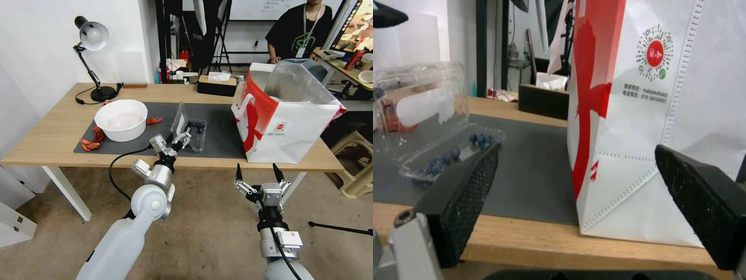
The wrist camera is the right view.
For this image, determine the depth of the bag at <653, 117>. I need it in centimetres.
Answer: Its depth is about 22.1 cm.
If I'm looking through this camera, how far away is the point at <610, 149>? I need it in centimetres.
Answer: 22.5 cm from the camera.
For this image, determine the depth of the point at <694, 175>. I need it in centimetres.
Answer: The depth is 8.4 cm.
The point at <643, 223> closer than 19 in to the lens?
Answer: Yes.
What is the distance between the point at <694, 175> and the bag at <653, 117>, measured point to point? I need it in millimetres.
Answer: 149 mm or so.
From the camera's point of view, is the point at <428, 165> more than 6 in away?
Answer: Yes.
